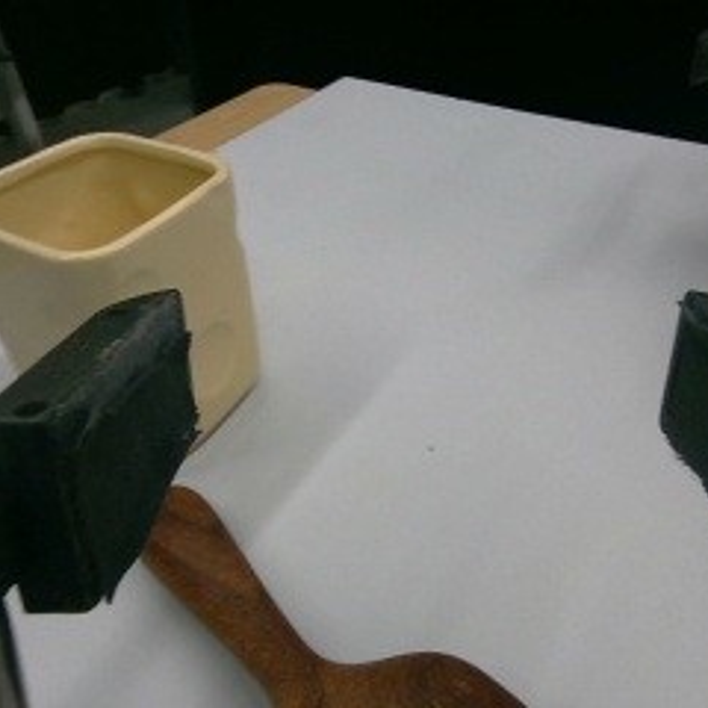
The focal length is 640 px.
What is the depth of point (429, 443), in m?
0.289
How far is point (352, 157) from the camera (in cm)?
50.4
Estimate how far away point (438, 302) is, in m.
0.367
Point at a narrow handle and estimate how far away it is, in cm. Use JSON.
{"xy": [193, 556], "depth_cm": 21.8}
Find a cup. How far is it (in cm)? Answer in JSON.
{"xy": [98, 225], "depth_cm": 28.0}
